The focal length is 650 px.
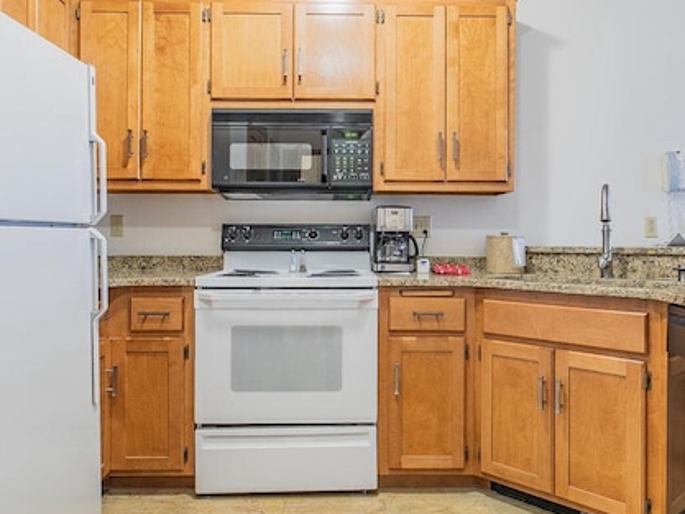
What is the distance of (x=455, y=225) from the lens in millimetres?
3324

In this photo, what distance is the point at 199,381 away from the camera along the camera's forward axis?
9.03 feet

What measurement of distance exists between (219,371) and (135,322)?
0.41 m

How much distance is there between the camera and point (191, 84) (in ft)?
10.1

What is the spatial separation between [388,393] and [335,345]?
1.00 ft

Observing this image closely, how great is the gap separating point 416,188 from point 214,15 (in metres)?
1.19

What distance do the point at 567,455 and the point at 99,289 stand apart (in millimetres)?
1804

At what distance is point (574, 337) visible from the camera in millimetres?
2308

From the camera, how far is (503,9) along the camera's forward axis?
299 centimetres

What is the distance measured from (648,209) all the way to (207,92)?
7.32 feet

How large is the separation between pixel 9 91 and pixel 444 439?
2.00 m

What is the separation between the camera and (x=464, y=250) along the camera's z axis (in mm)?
3319

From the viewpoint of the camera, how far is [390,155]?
9.91ft

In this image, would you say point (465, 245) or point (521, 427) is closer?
point (521, 427)

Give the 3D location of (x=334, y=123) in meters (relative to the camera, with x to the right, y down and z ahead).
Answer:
(-0.03, -0.60, 3.03)

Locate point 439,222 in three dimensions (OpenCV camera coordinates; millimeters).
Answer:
(498, -175, 3326)

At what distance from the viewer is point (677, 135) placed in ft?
10.7

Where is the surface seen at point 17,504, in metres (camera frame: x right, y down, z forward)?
(-0.81, 0.62, 1.67)

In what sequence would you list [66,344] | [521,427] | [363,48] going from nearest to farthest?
[66,344] → [521,427] → [363,48]

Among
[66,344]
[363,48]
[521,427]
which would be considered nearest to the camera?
[66,344]

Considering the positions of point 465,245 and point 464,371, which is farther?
point 465,245

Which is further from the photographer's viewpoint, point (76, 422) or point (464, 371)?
point (464, 371)

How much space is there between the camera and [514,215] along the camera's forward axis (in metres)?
3.32
